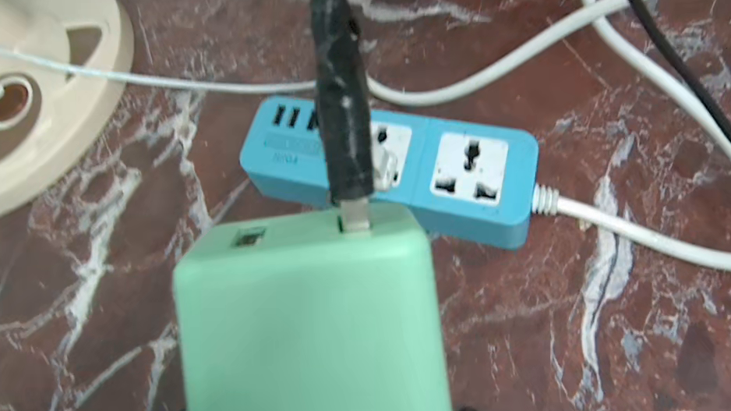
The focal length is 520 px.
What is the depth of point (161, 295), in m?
0.307
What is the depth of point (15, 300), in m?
0.330
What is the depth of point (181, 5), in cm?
42.8
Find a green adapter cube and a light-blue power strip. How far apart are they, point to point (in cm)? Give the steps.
Green adapter cube: pixel (307, 307), depth ≈ 7.6 cm
Light-blue power strip: pixel (458, 171), depth ≈ 26.5 cm
Gap in the image plane ≈ 7.0 cm
Depth gap = 26.5 − 7.6 = 18.9 cm
Straight-line distance = √(gap in the image plane² + depth gap²) = √(7.0² + 18.9²) = 20.2 cm
